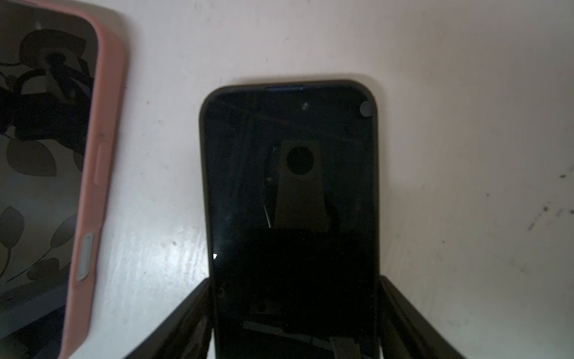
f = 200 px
> How far back from the lens is the spot at x=417, y=79?
(A) 9 cm (B) 16 cm (C) 26 cm (D) 44 cm
(A) 9 cm
> How far from the black case at x=289, y=155 is the pink case at x=102, y=155?
(A) 8 cm (B) 4 cm
(A) 8 cm
> Say the depth of the pink case at x=102, y=155.
(A) 9 cm (B) 1 cm (C) 5 cm (D) 2 cm
(A) 9 cm
> Estimate the distance between the camera and the black case at x=289, y=155.
(A) 21 cm (B) 13 cm (C) 9 cm
(C) 9 cm
